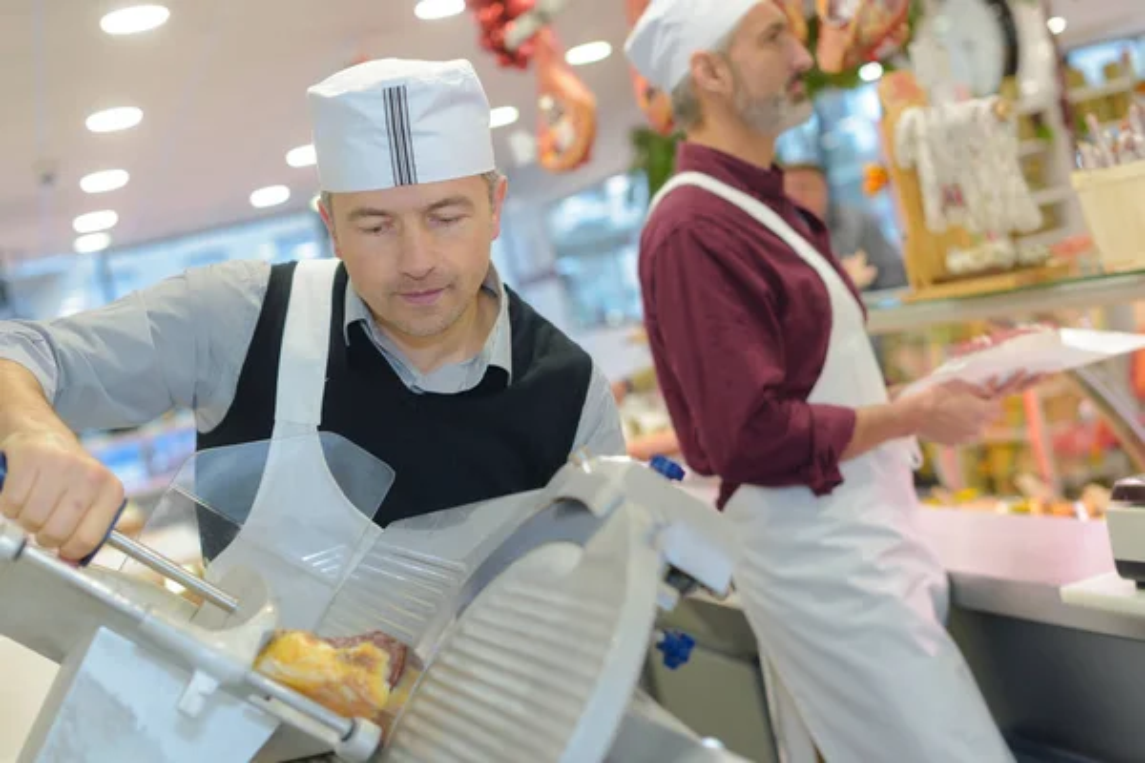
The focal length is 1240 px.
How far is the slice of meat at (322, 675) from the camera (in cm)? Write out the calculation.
Opposite edges: (266, 643), (389, 705)
Physical span ≈ 9.1 cm
Apparent span = √((389 − 266)² + (705 − 643)²) = 138 px
Distance = focal length × physical span / apparent span = 1240 × 9.1 / 138 = 81.8 cm
